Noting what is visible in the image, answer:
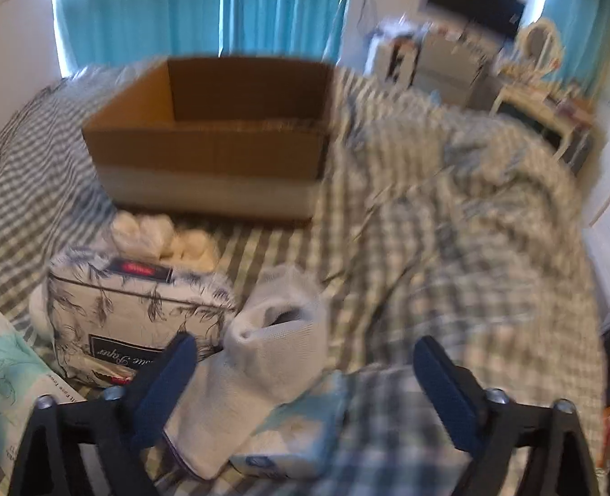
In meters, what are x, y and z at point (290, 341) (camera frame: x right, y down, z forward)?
(-0.007, 0.044, 0.129)

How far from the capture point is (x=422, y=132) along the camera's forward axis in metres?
0.341

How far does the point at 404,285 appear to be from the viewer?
21.3 centimetres

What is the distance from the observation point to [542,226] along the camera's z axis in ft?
0.755

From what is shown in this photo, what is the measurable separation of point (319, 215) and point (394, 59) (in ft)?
5.546

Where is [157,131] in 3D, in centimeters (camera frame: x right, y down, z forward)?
(-10.8, -8.6, 17.1)

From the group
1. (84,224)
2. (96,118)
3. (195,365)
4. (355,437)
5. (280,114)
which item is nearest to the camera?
(195,365)

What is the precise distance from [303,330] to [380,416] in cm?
6.4

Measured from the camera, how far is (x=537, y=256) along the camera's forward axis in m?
0.214

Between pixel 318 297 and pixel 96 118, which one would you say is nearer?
pixel 318 297

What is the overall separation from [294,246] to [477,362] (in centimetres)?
17.3

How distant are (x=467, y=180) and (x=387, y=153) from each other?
0.109 metres

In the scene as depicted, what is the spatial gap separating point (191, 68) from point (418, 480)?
1.431 feet

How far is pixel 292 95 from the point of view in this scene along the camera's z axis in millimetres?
322

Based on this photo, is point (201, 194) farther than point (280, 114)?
No

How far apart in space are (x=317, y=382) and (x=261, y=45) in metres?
2.455

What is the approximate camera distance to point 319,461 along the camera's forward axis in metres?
0.105

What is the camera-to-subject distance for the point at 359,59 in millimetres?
1764

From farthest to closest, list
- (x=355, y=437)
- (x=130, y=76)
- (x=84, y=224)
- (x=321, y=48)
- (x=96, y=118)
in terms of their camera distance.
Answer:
(x=321, y=48), (x=130, y=76), (x=84, y=224), (x=96, y=118), (x=355, y=437)

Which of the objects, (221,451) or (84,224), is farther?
(84,224)

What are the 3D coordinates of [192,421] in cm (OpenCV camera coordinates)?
(-5.7, 8.7, 11.3)

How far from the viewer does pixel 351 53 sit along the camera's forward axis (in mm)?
1740

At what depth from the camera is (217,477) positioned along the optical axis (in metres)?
0.107
